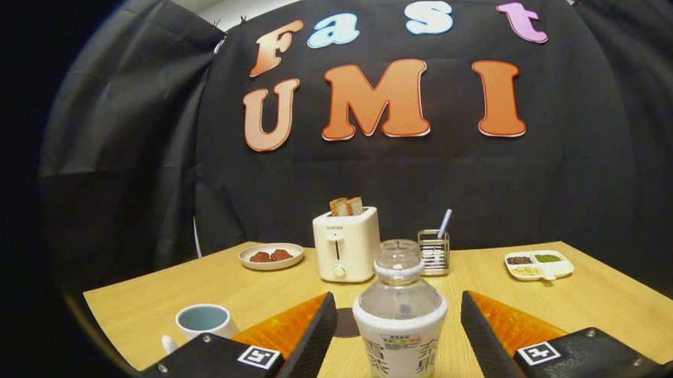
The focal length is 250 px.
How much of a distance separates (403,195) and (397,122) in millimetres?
250

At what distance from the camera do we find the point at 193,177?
106.8cm

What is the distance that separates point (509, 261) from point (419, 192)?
1.107 ft

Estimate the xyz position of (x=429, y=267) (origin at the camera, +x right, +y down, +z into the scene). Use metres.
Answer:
(0.185, 0.189, 0.465)

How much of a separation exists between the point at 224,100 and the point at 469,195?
113.2 cm

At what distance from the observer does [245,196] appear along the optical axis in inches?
37.56

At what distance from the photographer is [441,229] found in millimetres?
511

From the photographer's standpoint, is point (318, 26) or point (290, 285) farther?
point (318, 26)

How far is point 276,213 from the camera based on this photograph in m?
0.889

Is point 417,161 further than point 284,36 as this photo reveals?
No

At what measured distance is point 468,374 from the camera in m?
0.169

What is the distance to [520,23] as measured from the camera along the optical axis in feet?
1.719

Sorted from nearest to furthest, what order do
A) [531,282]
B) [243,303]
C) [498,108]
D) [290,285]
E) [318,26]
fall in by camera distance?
[531,282], [243,303], [290,285], [498,108], [318,26]

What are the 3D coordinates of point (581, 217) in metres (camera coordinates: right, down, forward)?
(0.712, 0.098, 0.464)

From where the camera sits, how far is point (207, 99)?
43.20 inches

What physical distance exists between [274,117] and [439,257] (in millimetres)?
787

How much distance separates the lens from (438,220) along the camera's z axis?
65.1 centimetres
